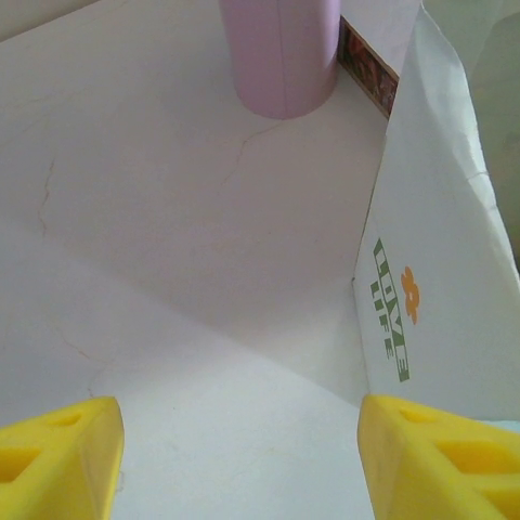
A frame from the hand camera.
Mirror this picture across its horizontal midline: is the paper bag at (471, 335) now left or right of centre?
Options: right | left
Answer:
right
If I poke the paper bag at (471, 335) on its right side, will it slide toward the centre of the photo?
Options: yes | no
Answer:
yes
